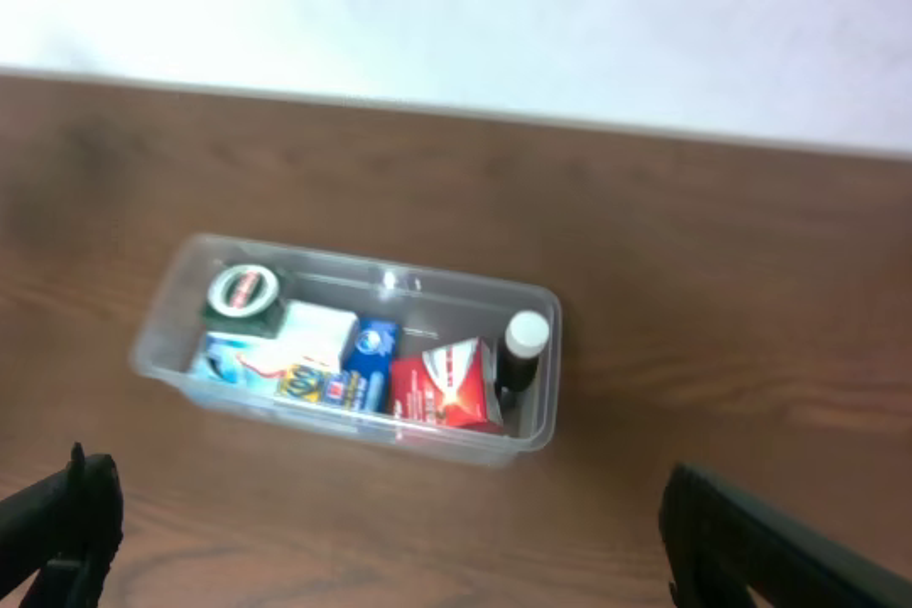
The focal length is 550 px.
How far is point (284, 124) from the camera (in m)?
0.689
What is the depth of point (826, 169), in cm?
62.6
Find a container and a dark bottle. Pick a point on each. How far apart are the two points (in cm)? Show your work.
Container: at (453, 306), depth ≈ 47.4 cm
Dark bottle: at (524, 338), depth ≈ 39.9 cm
Gap across the image ≈ 4.9 cm
Depth gap = 47.4 - 39.9 = 7.5 cm
Straight-line distance = sqrt(gap across the image^2 + depth gap^2) = sqrt(4.9^2 + 7.5^2) = 9.0 cm
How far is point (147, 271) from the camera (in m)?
0.581
